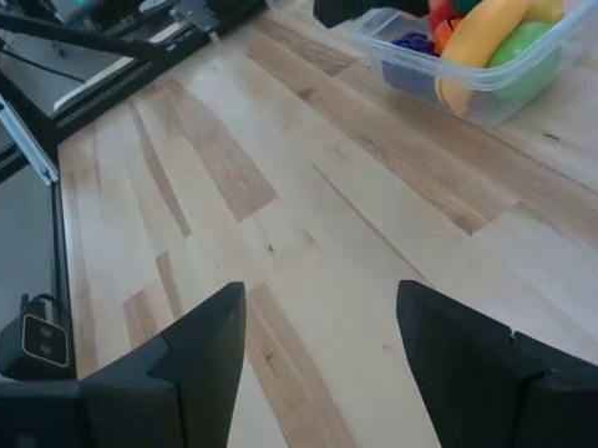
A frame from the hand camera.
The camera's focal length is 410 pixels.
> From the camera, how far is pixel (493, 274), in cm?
Close to 26.3 centimeters.
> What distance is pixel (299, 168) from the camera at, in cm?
The depth is 39.2 centimeters.
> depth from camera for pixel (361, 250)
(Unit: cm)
That's 31.0 centimeters.
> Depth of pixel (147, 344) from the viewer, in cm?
Roughly 6.9 centimeters.
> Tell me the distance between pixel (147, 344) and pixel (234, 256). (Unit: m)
It's about 0.284 meters.
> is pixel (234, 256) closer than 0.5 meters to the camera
yes
